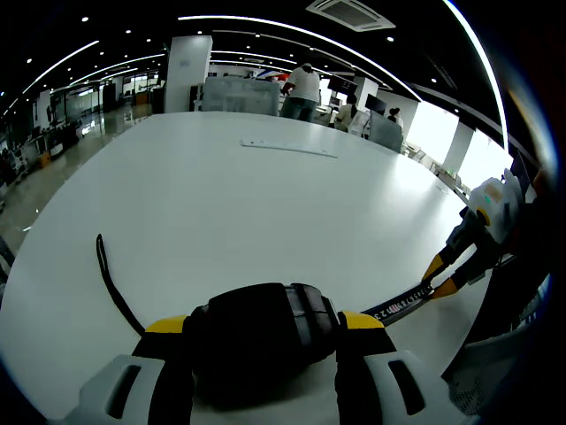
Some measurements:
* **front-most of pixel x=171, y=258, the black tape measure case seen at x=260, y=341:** The black tape measure case seen at x=260, y=341.
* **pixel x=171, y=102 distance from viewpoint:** 296 centimetres.
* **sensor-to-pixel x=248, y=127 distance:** 57 centimetres.
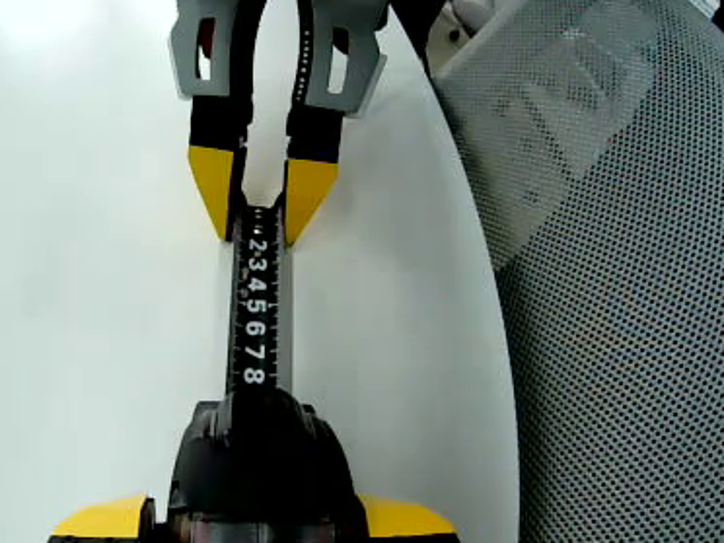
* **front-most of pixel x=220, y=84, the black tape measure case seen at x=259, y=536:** The black tape measure case seen at x=259, y=536.
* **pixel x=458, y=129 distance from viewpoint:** 31 centimetres.
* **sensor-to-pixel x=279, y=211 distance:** 19 centimetres.
